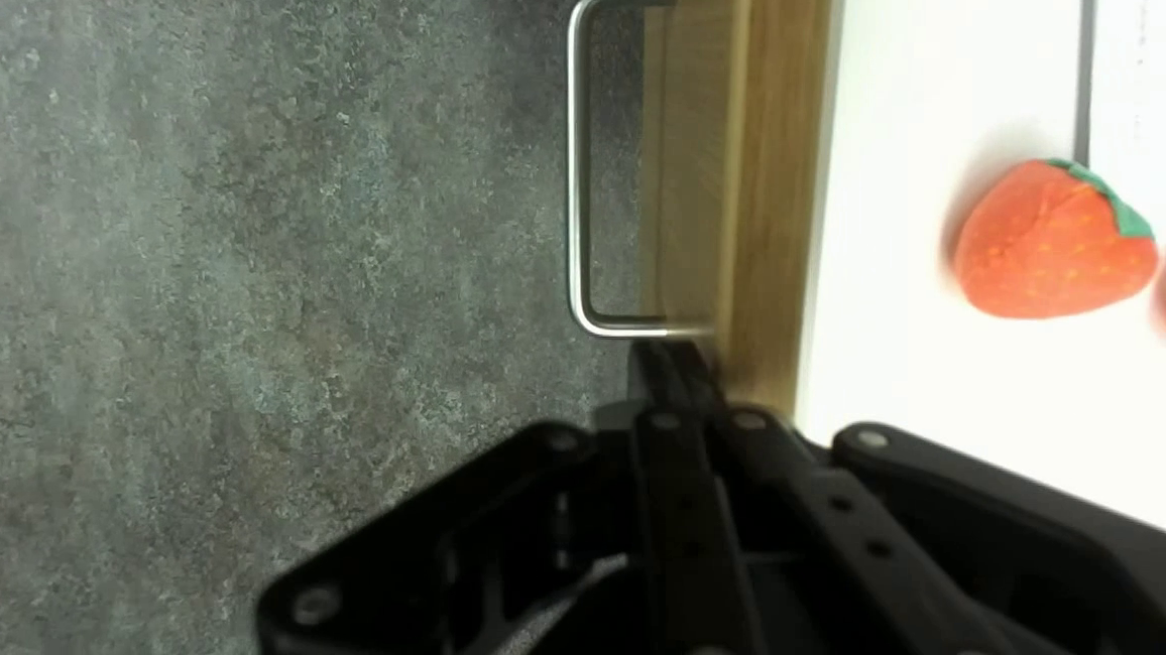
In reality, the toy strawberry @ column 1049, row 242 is 52 mm wide.
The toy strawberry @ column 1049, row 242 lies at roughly 233 mm from the camera.
